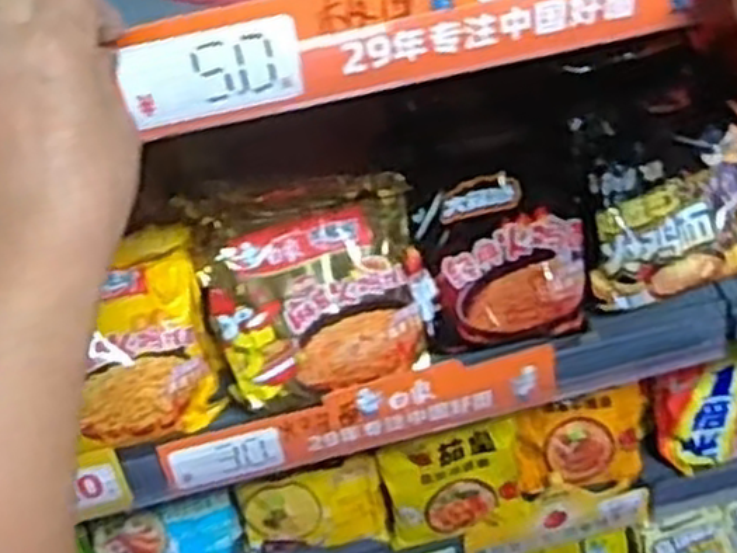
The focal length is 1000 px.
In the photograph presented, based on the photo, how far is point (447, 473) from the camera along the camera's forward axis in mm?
965

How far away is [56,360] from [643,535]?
1161 mm

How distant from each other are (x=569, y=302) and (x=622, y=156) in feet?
0.367

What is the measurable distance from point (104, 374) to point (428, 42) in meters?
0.330

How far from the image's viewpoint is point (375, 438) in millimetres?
752

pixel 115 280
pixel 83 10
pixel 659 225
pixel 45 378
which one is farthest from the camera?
pixel 659 225

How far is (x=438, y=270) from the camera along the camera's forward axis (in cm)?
73.2

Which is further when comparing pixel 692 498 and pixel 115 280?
pixel 692 498

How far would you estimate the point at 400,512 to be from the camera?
0.988 metres

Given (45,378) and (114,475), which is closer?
(45,378)

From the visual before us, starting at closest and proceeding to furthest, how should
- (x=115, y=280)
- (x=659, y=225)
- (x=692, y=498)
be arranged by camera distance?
(x=115, y=280) < (x=659, y=225) < (x=692, y=498)

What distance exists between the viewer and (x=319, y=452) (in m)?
0.746

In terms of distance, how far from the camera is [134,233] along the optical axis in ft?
2.185

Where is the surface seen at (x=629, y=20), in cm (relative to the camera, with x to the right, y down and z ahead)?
(12.5, -12.3, 49.0)

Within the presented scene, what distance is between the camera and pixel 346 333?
0.695m

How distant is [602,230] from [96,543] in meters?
0.587

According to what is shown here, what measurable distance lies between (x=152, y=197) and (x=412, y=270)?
0.190 metres

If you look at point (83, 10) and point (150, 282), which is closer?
point (83, 10)

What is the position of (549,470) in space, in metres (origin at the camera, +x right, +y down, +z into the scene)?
(0.186, 0.200, 1.020)

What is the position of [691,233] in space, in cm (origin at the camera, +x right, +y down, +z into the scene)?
(24.0, -3.1, 75.0)

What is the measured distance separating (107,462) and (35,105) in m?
0.400

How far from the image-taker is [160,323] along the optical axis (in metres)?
0.674

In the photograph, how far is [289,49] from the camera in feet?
1.495
